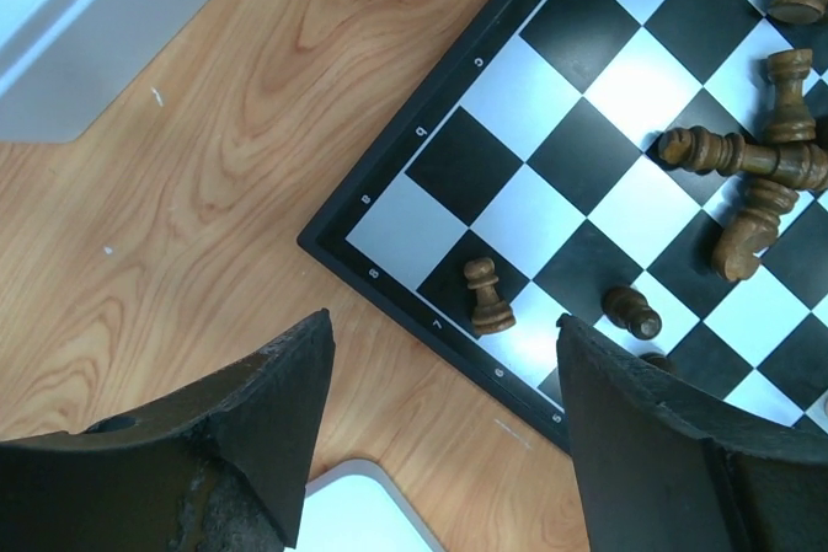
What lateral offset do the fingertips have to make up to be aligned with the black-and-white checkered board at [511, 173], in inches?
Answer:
right: 0.9 in
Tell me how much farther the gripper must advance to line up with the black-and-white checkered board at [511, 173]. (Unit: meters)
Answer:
~0.069 m
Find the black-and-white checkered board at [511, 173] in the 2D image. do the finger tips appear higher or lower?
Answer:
lower
